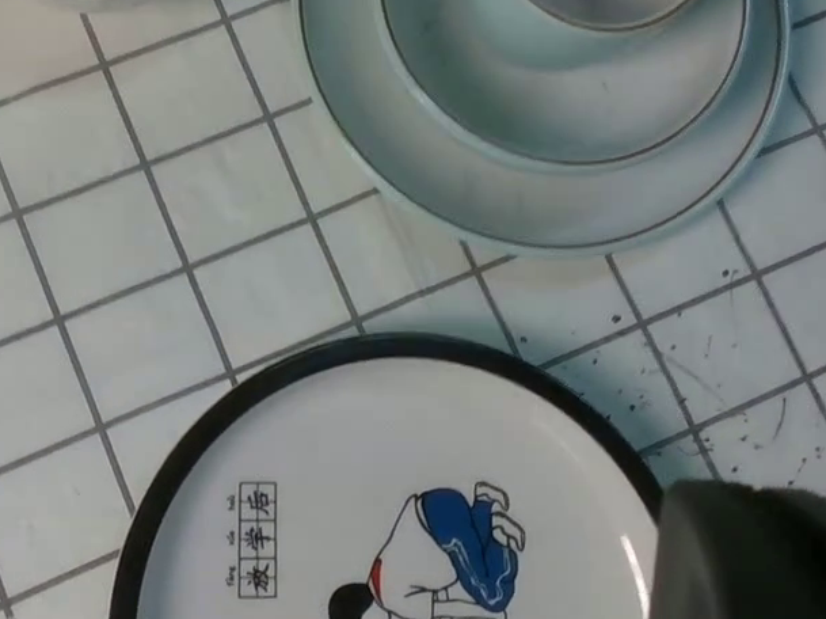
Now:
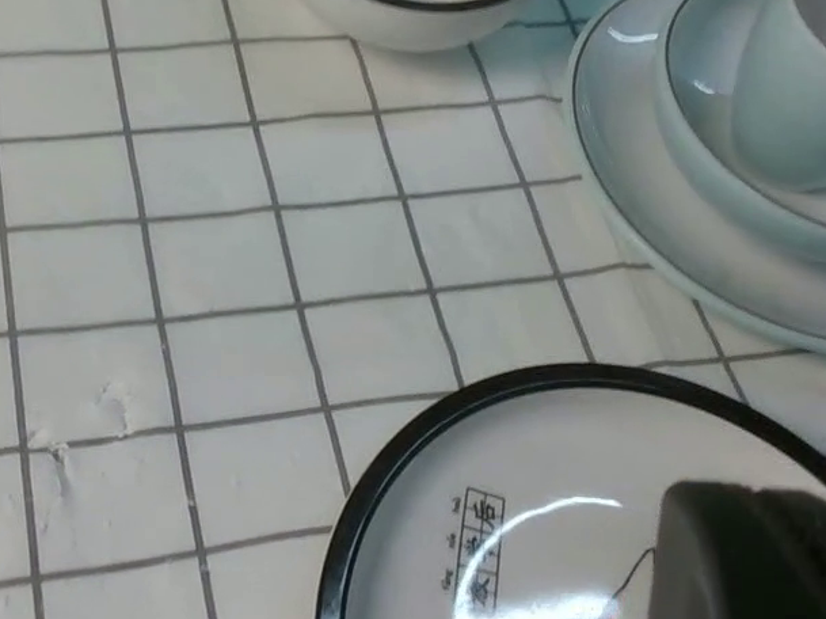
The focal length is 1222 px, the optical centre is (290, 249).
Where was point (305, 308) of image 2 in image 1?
[66, 321]
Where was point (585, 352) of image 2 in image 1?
[343, 299]
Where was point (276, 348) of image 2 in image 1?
[42, 373]
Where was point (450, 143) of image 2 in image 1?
[187, 83]
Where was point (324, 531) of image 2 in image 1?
[114, 556]
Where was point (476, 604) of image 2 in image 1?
[259, 591]
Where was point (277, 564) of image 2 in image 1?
[77, 597]
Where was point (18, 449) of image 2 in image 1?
out of view
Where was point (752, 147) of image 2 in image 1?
[488, 45]
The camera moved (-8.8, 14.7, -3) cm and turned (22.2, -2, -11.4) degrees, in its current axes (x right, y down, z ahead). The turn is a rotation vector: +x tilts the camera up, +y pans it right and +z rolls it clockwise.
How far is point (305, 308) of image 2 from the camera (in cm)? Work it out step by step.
Match in image 1: (66, 321)
Lens distortion: small
With the camera's turn undone = (66, 321) rotated by (-22.2, 2, 11.4) degrees = (29, 779)
Shift in y = 779 - 308 = 471 px
Pixels from centre = 779 - 249 = 530 px
Depth = (focal length * move down - pixels from centre * move ahead) / shift = (1222 * 14.7 - 530 * (-3)) / 471 = (17963.4 - (-1590)) / 471 = 19553.4 / 471 = 41.5 cm
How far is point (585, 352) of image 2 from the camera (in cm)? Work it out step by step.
Match in image 1: (343, 299)
Lens distortion: small
With the camera's turn undone = (343, 299) rotated by (-22.2, 2, 11.4) degrees = (331, 820)
Shift in y = 820 - 352 = 468 px
Pixels from centre = 820 - 249 = 571 px
Depth = (focal length * move down - pixels from centre * move ahead) / shift = (1222 * 14.7 - 571 * (-3)) / 468 = (17963.4 - (-1713)) / 468 = 19676.4 / 468 = 42.0 cm
